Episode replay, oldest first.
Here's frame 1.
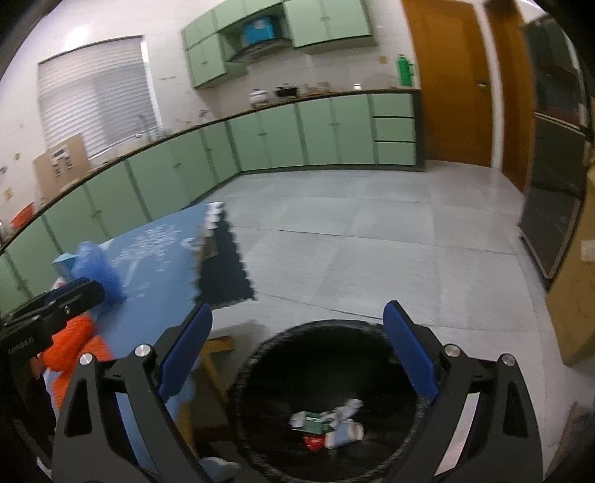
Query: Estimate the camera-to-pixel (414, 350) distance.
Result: 73 mm
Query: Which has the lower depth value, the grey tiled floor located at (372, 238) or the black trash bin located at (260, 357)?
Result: the black trash bin
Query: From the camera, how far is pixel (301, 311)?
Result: 852 mm
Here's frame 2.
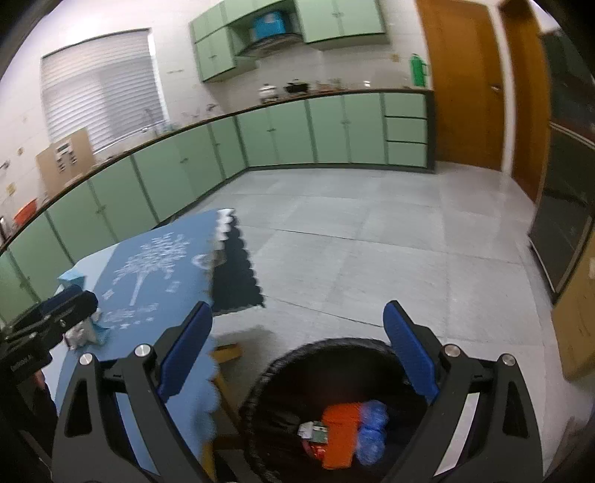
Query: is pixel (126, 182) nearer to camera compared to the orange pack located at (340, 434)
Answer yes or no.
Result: no
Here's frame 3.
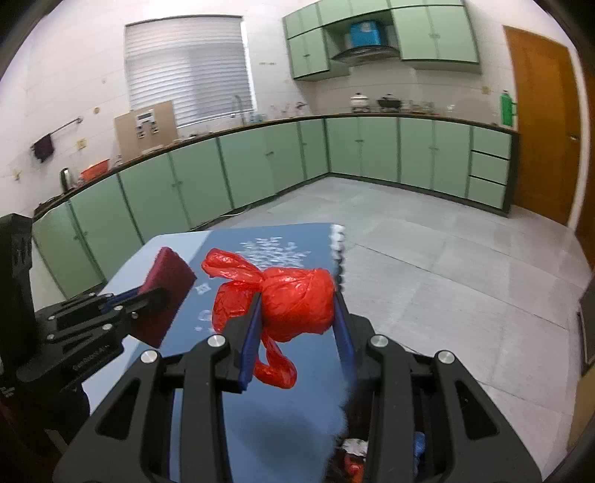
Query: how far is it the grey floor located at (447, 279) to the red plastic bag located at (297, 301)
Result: 1178 mm
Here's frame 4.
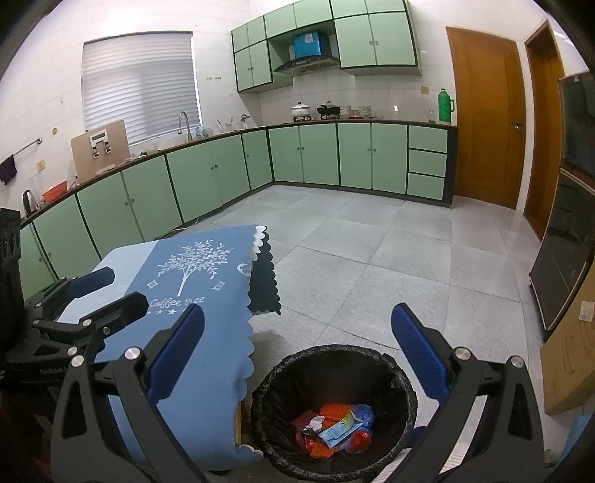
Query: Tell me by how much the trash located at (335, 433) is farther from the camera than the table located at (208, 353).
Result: 150 mm
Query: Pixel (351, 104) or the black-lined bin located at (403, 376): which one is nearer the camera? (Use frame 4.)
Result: the black-lined bin located at (403, 376)
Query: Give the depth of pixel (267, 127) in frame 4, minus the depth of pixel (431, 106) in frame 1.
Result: 744 mm
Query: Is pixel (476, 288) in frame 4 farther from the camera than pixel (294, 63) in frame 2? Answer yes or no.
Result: no
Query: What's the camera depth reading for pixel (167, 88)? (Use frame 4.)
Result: 1805 mm
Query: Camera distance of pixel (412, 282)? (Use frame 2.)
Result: 867 mm
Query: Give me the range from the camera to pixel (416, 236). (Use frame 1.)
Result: 1083 mm
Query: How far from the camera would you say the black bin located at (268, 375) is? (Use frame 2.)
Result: 384 mm
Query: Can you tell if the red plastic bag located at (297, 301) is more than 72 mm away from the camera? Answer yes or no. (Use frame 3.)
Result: yes
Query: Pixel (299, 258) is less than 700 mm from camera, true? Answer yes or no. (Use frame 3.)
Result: yes
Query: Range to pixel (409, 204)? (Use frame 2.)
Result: 1375 mm
